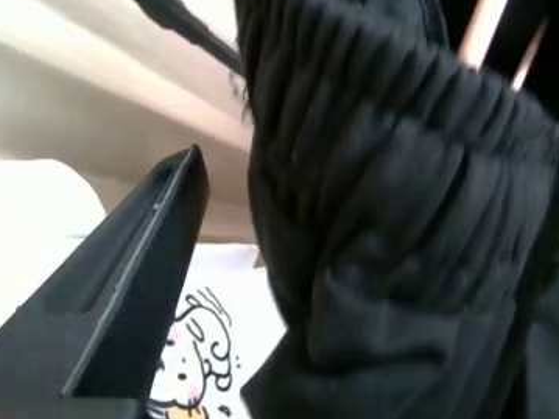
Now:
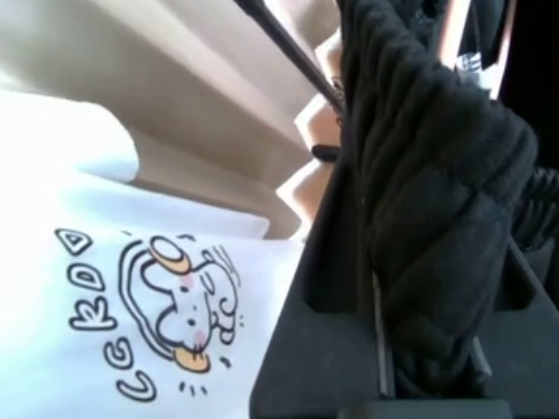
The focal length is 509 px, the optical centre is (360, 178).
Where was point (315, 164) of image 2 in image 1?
hidden
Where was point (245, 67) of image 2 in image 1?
[213, 96]
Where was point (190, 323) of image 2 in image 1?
[181, 377]
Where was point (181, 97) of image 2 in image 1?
[148, 138]
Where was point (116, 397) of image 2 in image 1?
out of view
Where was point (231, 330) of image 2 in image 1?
[227, 375]
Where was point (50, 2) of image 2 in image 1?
out of view
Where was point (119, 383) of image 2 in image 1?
out of view
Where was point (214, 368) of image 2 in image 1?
out of view
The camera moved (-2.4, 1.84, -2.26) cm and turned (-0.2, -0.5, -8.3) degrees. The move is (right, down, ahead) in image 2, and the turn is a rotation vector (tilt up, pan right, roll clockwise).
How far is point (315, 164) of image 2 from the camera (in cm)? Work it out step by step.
Same point in image 1: hidden, so can't triangulate
Depth by eye ≈ 134.9 cm
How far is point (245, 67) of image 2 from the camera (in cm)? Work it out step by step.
Same point in image 1: (213, 96)
Lens distortion: small
Corrected for the turn = (213, 96) rotated by (0.2, 0.5, 8.3) degrees = (231, 74)
Shift in x = 231 − 245 = -14 px
Pixels from centre = 231 − 360 = -129 px
Depth = (focal length × move right − pixels from centre × move ahead) / shift = (509 × (-2.4) − (-129) × (-2.26)) / (-14) = (-1221.6 − 291.54) / (-14) = -1513.14 / (-14) = 108.1 cm
